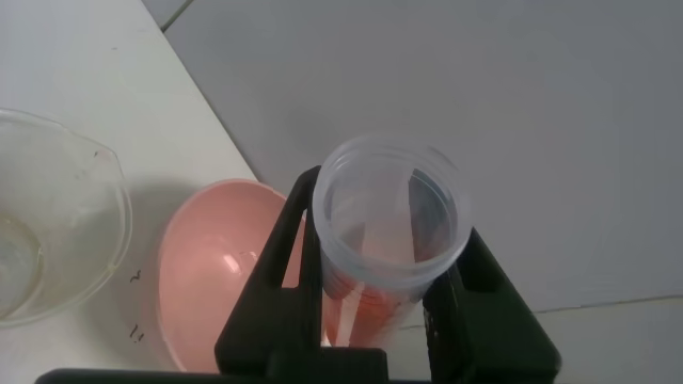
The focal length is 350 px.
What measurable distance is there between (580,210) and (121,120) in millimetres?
369

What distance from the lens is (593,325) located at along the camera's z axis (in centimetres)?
31.4

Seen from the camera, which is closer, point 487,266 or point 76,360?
point 487,266

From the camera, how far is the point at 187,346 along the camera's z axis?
24.6 centimetres

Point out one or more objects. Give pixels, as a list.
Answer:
- red tube (390,240)

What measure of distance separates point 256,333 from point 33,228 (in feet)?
0.709

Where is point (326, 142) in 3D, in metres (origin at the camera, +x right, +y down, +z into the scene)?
(-0.012, -0.050, 0.323)

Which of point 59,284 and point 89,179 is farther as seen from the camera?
point 89,179

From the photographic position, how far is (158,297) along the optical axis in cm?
18.2

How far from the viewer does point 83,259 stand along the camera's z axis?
0.222 metres

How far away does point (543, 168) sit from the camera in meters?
0.265

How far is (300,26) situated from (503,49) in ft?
0.511

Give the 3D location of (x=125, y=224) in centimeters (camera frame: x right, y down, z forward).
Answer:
(-15.5, 2.1, 24.9)

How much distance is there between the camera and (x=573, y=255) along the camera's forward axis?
11.41 inches

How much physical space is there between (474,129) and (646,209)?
138 millimetres

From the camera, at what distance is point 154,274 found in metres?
0.188

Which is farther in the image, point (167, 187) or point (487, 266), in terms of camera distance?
point (167, 187)

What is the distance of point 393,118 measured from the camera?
289mm
